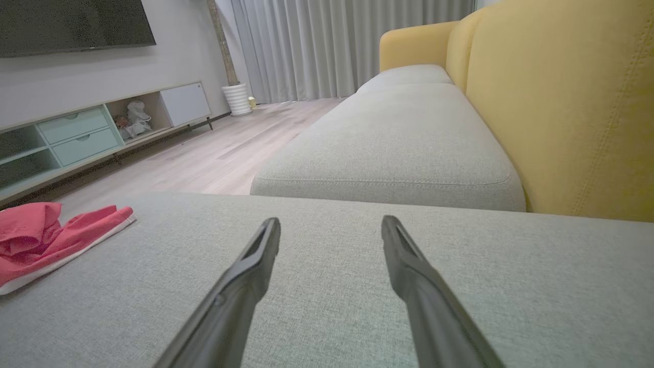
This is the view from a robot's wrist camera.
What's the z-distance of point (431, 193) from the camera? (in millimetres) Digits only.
434
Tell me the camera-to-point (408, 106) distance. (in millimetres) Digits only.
797
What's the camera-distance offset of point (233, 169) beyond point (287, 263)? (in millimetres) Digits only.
1352
